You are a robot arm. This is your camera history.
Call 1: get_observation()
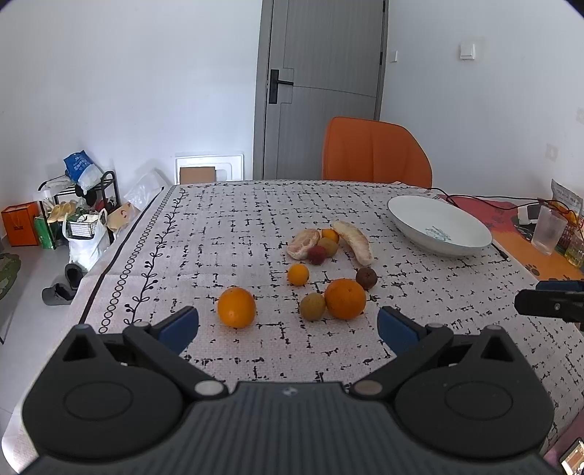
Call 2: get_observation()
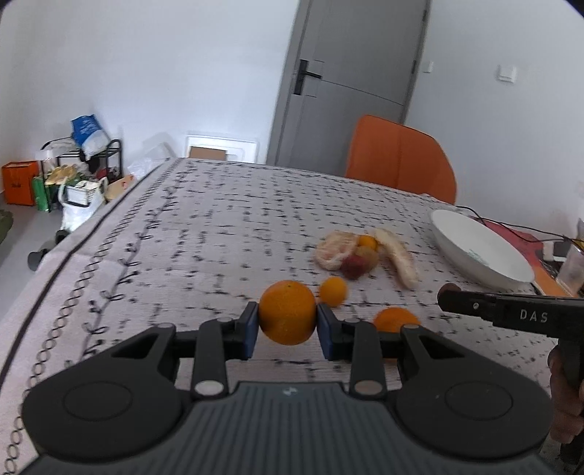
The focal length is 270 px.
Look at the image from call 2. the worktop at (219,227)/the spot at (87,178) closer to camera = worktop at (219,227)
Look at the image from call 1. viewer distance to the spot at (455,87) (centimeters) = 98
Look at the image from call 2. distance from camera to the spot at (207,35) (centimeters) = 122
